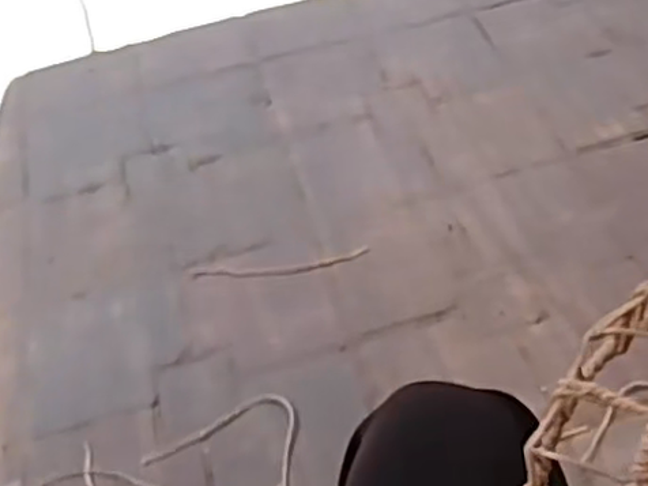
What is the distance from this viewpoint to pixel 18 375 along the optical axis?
1.18 m

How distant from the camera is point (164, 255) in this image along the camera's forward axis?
4.173ft

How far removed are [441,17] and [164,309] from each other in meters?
0.78

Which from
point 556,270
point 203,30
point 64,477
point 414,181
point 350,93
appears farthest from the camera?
point 203,30

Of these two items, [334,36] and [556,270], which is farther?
[334,36]

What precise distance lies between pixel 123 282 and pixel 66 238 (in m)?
0.13

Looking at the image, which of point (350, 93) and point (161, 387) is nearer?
point (161, 387)

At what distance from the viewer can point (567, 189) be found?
1.24 metres

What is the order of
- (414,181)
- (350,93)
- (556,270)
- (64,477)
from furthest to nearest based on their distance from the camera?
(350,93) → (414,181) → (556,270) → (64,477)

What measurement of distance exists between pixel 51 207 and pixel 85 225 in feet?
0.23

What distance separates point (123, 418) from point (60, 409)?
89mm

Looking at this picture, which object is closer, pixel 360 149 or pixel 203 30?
pixel 360 149

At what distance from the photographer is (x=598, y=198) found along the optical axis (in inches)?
47.90

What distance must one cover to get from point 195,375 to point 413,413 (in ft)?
2.21

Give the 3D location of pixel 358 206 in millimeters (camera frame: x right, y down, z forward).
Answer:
(54, -58, 1300)

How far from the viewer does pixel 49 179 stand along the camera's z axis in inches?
54.87

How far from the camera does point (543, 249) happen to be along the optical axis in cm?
120.9

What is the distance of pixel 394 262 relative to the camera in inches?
47.57

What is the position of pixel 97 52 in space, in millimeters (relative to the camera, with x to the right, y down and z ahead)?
(-435, -371, 1661)

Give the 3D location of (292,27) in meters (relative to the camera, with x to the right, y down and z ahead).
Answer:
(-0.062, -0.424, 1.659)

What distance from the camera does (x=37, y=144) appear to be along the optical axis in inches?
56.97

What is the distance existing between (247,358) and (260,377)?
0.112 feet

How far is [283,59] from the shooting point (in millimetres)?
1585
